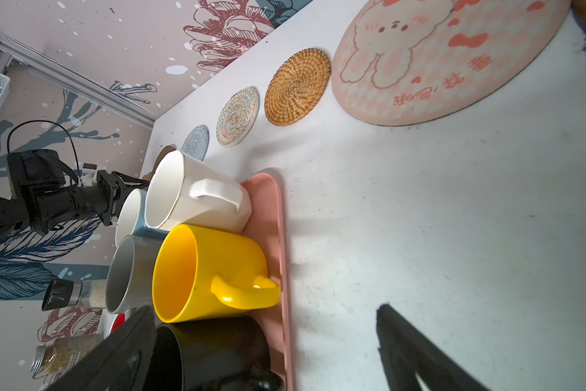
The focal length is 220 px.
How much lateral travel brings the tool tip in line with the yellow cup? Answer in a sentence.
The side offset from the fingertips to the yellow cup works out to 4.5 centimeters left.
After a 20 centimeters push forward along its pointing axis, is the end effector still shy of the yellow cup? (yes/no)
no
